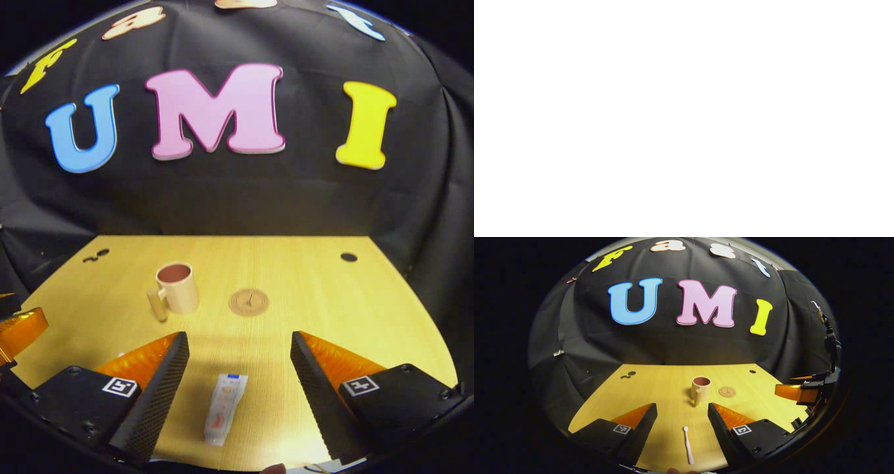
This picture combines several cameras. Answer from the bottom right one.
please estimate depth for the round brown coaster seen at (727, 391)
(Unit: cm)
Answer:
46.7 cm.
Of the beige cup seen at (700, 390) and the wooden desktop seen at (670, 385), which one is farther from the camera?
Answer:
The wooden desktop.
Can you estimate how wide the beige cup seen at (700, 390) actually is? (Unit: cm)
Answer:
6.6 cm.
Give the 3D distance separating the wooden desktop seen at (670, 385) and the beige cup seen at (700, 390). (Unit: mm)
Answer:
208 mm.
